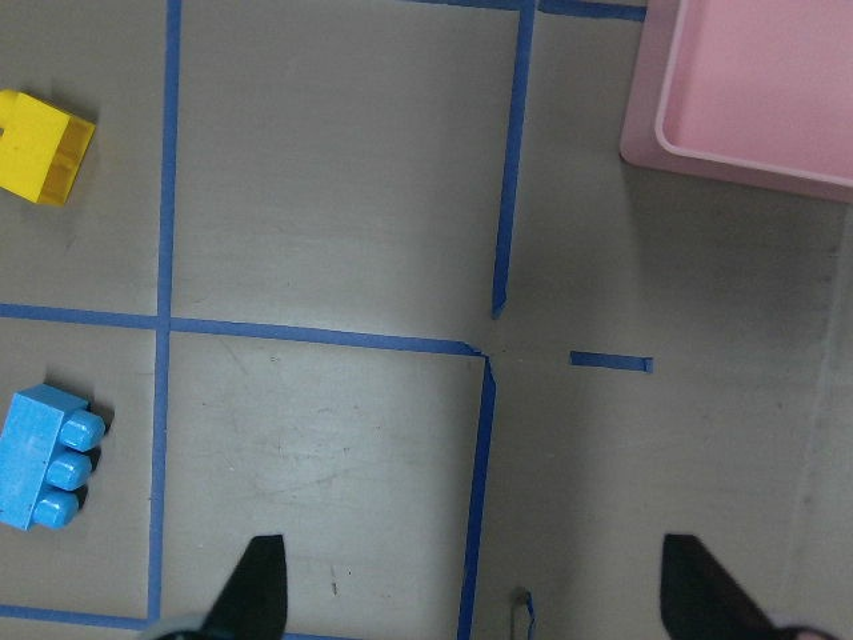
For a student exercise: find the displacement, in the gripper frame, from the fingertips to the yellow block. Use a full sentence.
Seen from the gripper's frame, the fingertips reach the yellow block by moving 27.0 cm left, 15.0 cm up and 26.3 cm forward.
